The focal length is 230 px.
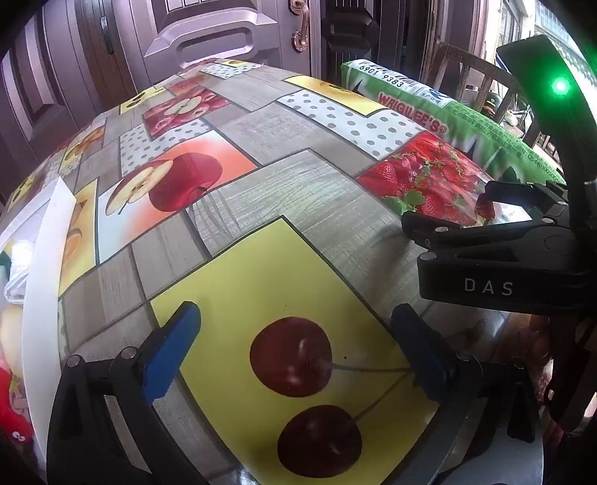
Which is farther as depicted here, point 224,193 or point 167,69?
point 167,69

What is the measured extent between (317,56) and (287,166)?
996 millimetres

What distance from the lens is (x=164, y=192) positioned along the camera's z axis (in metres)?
0.168

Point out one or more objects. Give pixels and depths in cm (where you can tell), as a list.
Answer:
- tabletop (261, 194): 16.0 cm
- white box (45, 284)

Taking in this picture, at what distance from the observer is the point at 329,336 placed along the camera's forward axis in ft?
0.343

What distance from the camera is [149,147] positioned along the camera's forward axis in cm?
21.9

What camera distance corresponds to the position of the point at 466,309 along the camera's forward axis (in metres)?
0.105

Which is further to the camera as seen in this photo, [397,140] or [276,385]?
[397,140]

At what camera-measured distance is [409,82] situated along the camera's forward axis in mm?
372

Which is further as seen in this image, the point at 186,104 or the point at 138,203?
the point at 186,104

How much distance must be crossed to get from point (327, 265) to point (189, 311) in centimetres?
7.7

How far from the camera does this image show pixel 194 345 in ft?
0.333

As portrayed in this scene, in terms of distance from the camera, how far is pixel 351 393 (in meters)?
0.088

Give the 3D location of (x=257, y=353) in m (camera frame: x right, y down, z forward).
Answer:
(-0.018, 0.053, 0.100)

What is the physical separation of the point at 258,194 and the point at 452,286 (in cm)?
13.4

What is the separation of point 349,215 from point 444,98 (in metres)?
0.413

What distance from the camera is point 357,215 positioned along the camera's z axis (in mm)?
149

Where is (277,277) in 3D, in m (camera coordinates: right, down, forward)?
(-0.010, 0.018, 0.124)
